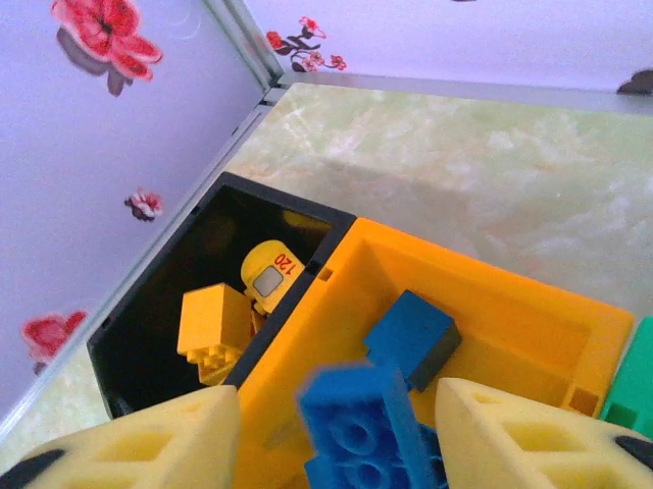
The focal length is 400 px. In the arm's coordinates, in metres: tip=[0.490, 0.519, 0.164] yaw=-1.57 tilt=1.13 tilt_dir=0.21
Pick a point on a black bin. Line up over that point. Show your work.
Black bin: at (194, 255)
Spot straight below the gripper: (454, 475)
Error right in the picture: about -0.135 m
Error up in the picture: about 0.132 m
Picture right, in the arm's axes = (cos(yaw), sin(yaw)) = (cos(-1.57), sin(-1.57)) = (0.001, -1.000)
Picture up, in the arm's axes = (-sin(yaw), cos(yaw)) = (1.000, 0.001)
Move = error right * picture right + error up * picture up = -0.135 * (0.001, -1.000) + 0.132 * (1.000, 0.001) = (0.132, 0.135) m
Target = tip + move = (0.490, 0.519) + (0.132, 0.135) = (0.622, 0.654) m
Length of the move = sqrt(0.132^2 + 0.135^2) = 0.189 m
Lined up already (within 0.02 m)? 0.189 >= 0.02, so no
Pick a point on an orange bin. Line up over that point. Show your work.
Orange bin: at (509, 326)
Spot straight below the gripper: (454, 475)
Error right in the picture: about 0.043 m
Error up in the picture: about 0.051 m
Picture right, in the arm's axes = (cos(yaw), sin(yaw)) = (cos(-1.57), sin(-1.57)) = (0.001, -1.000)
Picture up, in the arm's axes = (-sin(yaw), cos(yaw)) = (1.000, 0.001)
Move = error right * picture right + error up * picture up = 0.043 * (0.001, -1.000) + 0.051 * (1.000, 0.001) = (0.051, -0.043) m
Target = tip + move = (0.490, 0.519) + (0.051, -0.043) = (0.541, 0.476) m
Length of the move = sqrt(0.051^2 + (-0.043)^2) = 0.067 m
Lined up already (within 0.02 m)? 0.067 >= 0.02, so no
